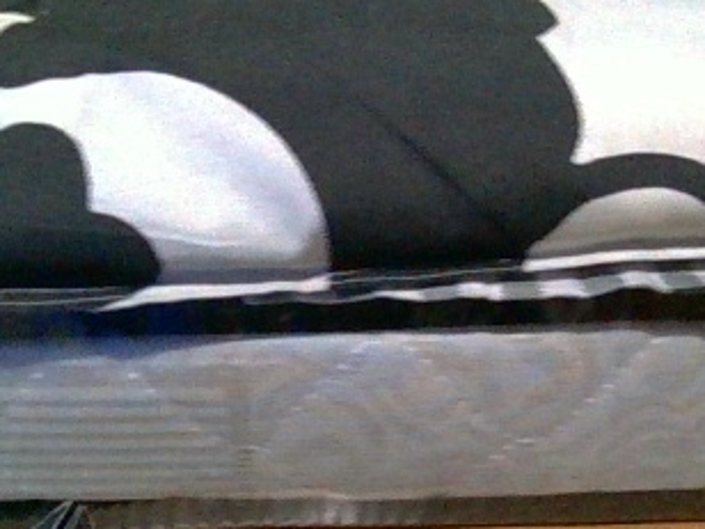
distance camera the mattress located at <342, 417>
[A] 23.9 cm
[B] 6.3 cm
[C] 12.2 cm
A
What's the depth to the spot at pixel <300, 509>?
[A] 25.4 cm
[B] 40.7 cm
A
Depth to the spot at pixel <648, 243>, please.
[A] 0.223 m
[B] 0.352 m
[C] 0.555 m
A
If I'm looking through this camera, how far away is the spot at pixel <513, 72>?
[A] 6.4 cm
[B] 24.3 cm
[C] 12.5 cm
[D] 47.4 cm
B
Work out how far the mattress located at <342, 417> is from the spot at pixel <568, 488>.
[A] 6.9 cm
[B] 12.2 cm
A
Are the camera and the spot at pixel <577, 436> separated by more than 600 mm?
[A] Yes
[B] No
B
